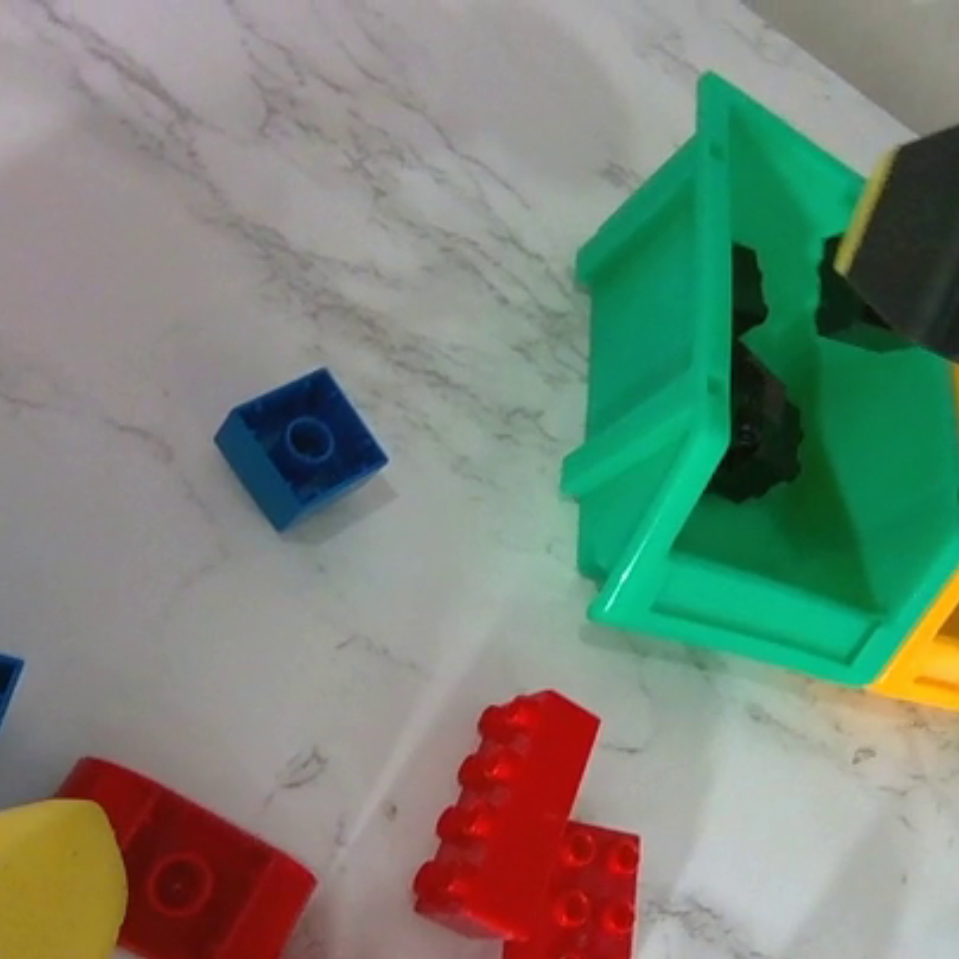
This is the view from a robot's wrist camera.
If someone pokes the left side of the long red lego near x=480, y=884 from the camera's perspective, does it slide farther or closer with respect to the blue brick near x=297, y=445? Answer: Farther
Suppose a fan blew on the blue brick near x=297, y=445 from the side that faces the centre of the picture. Which way would it get pushed, right or left? Answer: Left
Suppose a haze effect is added that grows stronger toward the bottom of the picture; which of the long red lego near x=480, y=884 or the blue brick near x=297, y=445 looks hazier? Answer: The long red lego
